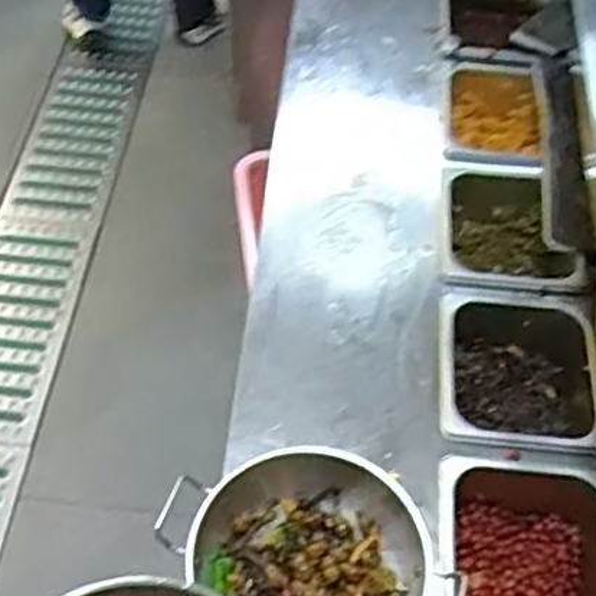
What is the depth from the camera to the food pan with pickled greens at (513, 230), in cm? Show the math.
Edges: (443, 262), (586, 262)
True size parallel to the image plane ≈ 16.3 cm
Size in pixels = 586 − 443 = 143 px
Focal length ≈ 860 px
Depth = focal length × true size / size in pixels = 860 × 16.3 / 143 = 98.0 cm
